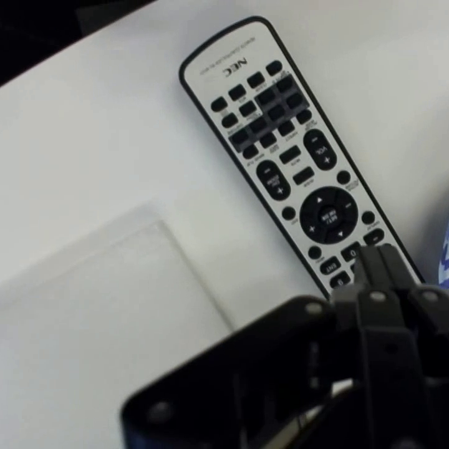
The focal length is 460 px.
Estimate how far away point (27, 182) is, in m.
0.23
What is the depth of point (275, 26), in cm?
23.1
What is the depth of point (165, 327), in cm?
25.4
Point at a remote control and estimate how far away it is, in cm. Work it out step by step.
Pixel: (242, 82)
Endpoints: (257, 194), (342, 143)
Size in the image = √((342 - 257)² + (194 - 143)²) = 99 px
Actual size ≈ 4.9 cm
Distance from the camera = focal length × actual size / size in the image = 460 × 4.9 / 99 = 22.8 cm
